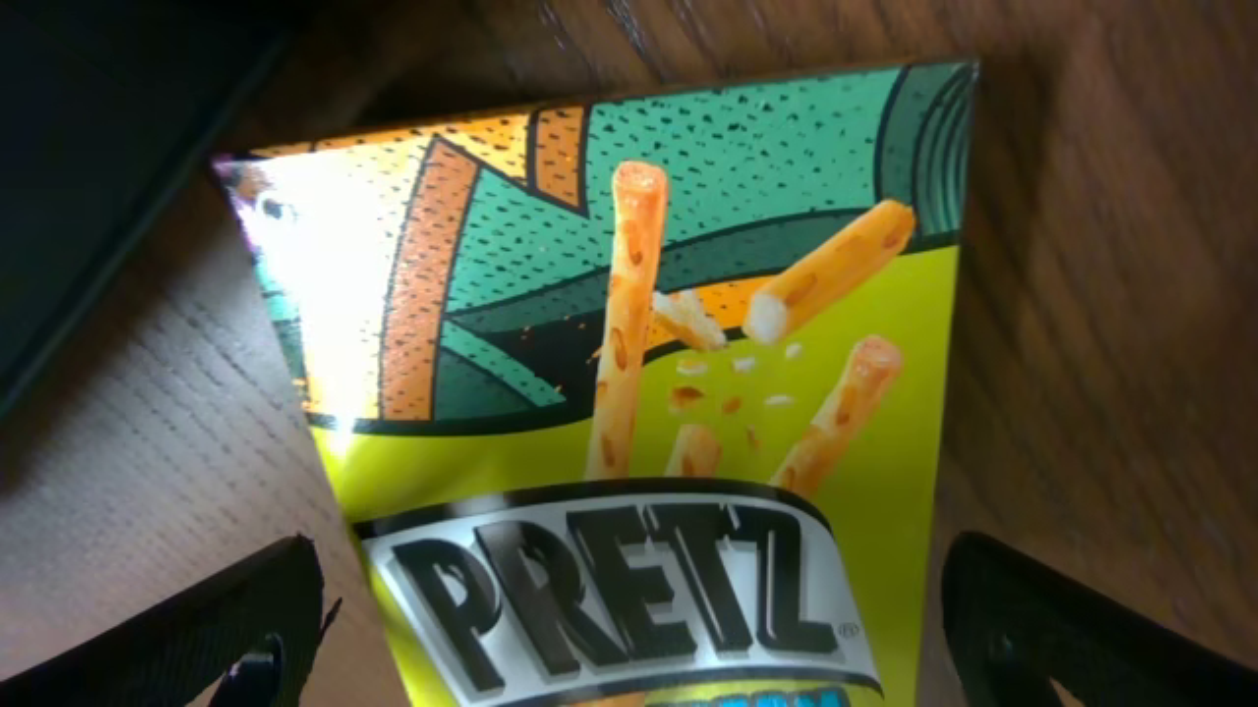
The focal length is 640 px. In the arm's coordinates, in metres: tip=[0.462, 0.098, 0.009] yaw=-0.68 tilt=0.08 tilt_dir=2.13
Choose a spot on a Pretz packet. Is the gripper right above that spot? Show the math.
Pretz packet: at (610, 293)
Spot straight below the gripper: (622, 584)
Error right in the image ≈ 0.000 m
Error up in the image ≈ 0.048 m
Image right, in the arm's axes = (cos(yaw), sin(yaw)) = (cos(-0.68), sin(-0.68)) = (0.778, -0.629)
Image up, in the arm's axes = (-sin(yaw), cos(yaw)) = (0.629, 0.778)
Move = error right × image right + error up × image up = 0.000 × (0.778, -0.629) + 0.048 × (0.629, 0.778) = (0.030, 0.037) m
Goal = tip + move = (0.462, 0.098) + (0.030, 0.037) = (0.492, 0.135) m
Distance to move = √(0.030² + 0.037²) = 0.048 m
Lined up (within 0.02 m)? 0.048 ≥ 0.02, so no
